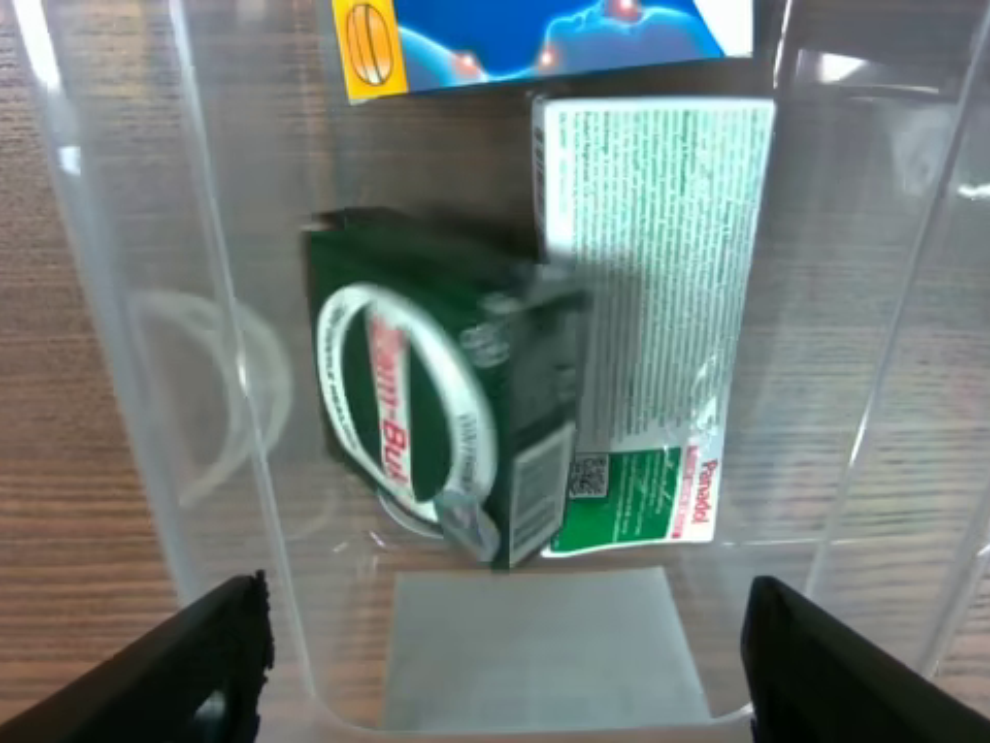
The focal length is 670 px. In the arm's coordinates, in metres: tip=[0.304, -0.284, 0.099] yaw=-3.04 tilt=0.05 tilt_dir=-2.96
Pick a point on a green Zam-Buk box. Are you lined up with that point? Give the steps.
Green Zam-Buk box: at (448, 320)
Going straight down, the gripper lands at: (497, 420)
Error right in the picture: about -0.010 m
Error up in the picture: about 0.022 m
Picture right, in the arm's axes = (cos(yaw), sin(yaw)) = (cos(-3.04), sin(-3.04)) = (-0.995, -0.101)
Picture up, in the arm's axes = (-sin(yaw), cos(yaw)) = (0.101, -0.995)
Move = error right * picture right + error up * picture up = -0.010 * (-0.995, -0.101) + 0.022 * (0.101, -0.995) = (0.012, -0.021) m
New position = tip + move = (0.304, -0.284) + (0.012, -0.021) = (0.316, -0.305) m
Distance to move = sqrt(0.012^2 + (-0.021)^2) = 0.024 m
Lined up (within 0.02 m)? 0.024 >= 0.02, so no
